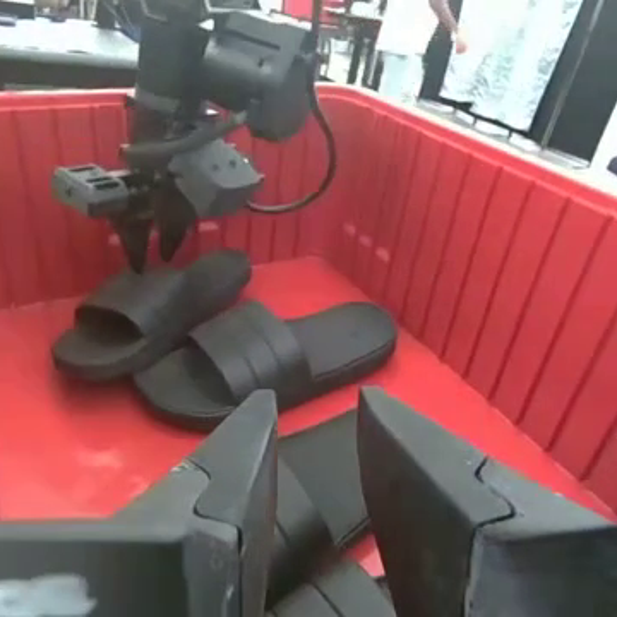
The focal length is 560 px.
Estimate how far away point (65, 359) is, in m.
0.446
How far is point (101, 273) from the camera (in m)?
0.577
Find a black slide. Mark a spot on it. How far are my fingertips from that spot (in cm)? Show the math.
Where the fingertips would meet: pixel (320, 408), depth ≈ 10.9 cm
Black slide: pixel (136, 316), depth ≈ 45.4 cm
Ahead = object depth - fingertip depth = 45.4 - 10.9 = 34.5 cm
Right of the fingertips ≈ -11.6 cm
Down from the fingertips ≈ -1.6 cm
Straight-line distance = √(ahead² + right² + down²) = √(34.5² + (-11.6)² + (-1.6)²) = 36.4 cm
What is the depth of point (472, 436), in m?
0.444
